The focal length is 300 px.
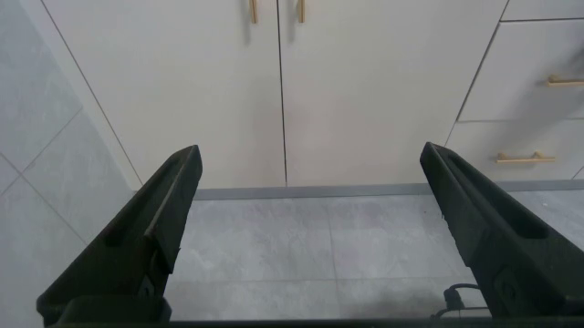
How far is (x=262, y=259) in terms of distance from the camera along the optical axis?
846mm

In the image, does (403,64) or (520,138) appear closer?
(403,64)

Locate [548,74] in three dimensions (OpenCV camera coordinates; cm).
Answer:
(56.8, -20.3, 64.9)

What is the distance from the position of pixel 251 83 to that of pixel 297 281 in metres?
0.52

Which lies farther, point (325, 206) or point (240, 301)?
point (325, 206)

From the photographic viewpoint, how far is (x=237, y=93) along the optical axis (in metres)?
0.66

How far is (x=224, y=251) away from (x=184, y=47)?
560mm

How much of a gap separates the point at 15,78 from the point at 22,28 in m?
0.09

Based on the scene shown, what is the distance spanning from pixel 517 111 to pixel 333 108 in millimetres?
453

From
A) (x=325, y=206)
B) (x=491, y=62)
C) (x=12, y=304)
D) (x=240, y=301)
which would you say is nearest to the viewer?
(x=12, y=304)

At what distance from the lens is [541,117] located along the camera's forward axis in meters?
0.73

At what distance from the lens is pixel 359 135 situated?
0.75m

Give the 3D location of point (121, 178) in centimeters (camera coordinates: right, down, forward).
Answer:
(-46.6, 3.2, 81.2)

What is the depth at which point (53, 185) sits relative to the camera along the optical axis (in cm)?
57.4

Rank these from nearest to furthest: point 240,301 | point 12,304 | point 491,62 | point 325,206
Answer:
1. point 12,304
2. point 491,62
3. point 240,301
4. point 325,206

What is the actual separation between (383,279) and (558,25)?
0.68 metres

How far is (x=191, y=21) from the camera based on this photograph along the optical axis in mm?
547

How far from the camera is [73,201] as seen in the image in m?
0.63

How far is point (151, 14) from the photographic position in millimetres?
535

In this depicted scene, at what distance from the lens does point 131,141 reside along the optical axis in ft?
2.42

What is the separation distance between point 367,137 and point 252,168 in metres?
0.32

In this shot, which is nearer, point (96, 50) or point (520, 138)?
point (96, 50)

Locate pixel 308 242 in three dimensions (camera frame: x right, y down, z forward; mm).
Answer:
(51, 226, 880)
